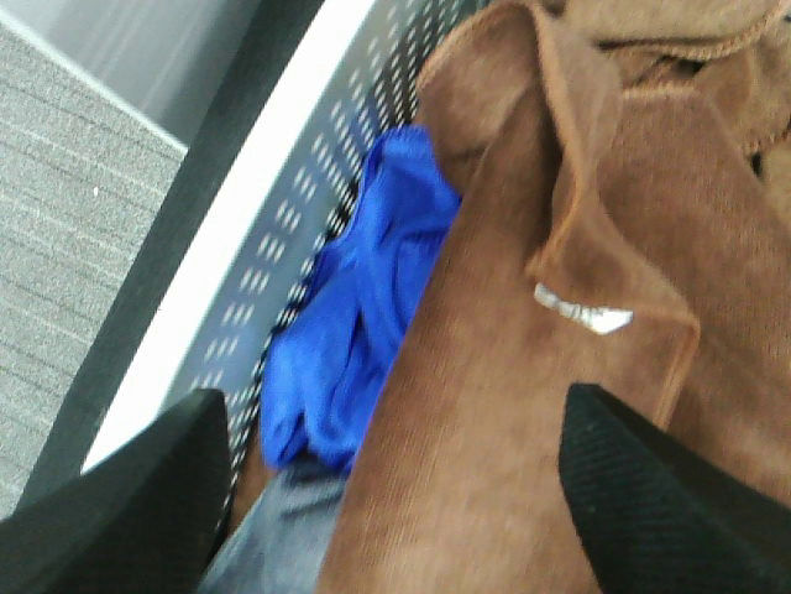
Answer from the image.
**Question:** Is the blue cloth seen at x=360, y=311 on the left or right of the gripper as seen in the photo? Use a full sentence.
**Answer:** With the gripper as reference, the blue cloth seen at x=360, y=311 sits to the left.

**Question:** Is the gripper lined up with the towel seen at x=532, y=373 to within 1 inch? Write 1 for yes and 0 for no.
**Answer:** 0

